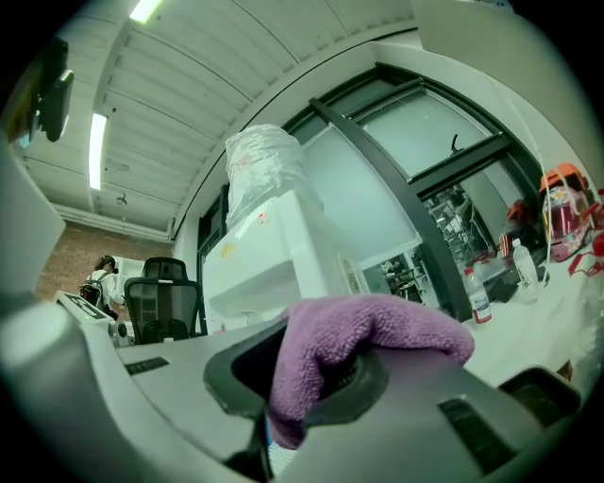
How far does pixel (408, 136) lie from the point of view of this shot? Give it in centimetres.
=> 65.7 centimetres
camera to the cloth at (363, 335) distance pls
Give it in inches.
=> 2.0 inches
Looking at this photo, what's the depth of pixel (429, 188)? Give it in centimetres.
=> 54.0 centimetres
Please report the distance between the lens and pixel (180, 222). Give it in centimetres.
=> 225.8 centimetres
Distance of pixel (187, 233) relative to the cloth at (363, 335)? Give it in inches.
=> 111.3 inches
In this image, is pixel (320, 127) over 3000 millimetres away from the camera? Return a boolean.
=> False
